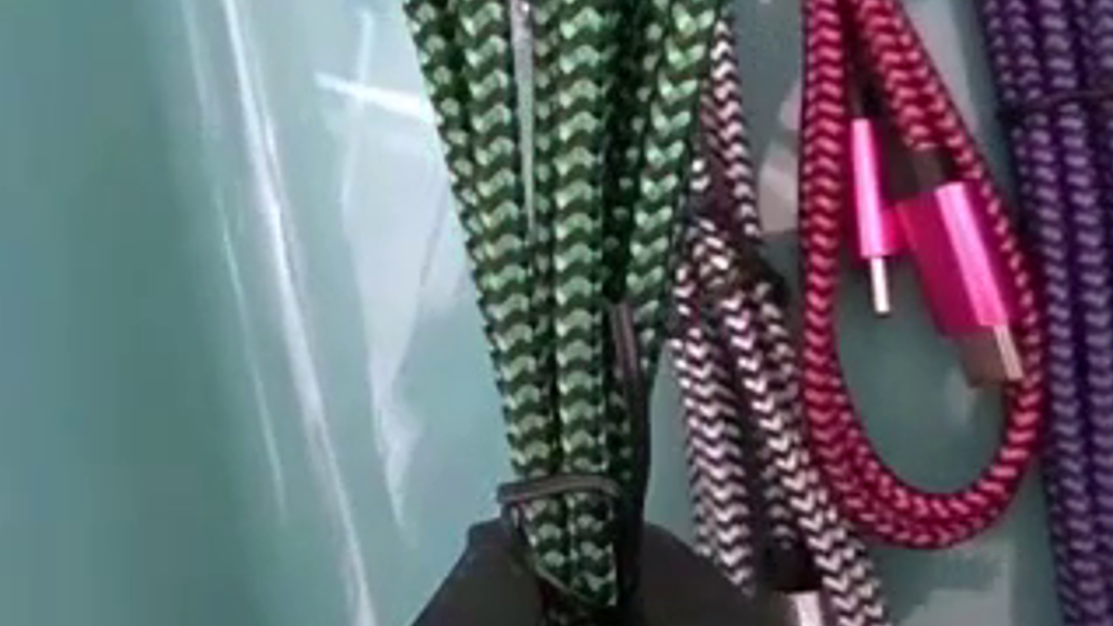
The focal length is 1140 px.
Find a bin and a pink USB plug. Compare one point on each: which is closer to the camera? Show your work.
Bin: pixel (120, 299), depth ≈ 15.4 cm
Pink USB plug: pixel (939, 215), depth ≈ 13.2 cm
Comparison: 13.2 < 15.4
Answer: pink USB plug
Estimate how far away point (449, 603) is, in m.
0.086
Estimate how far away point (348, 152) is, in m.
0.168
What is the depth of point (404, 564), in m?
0.168
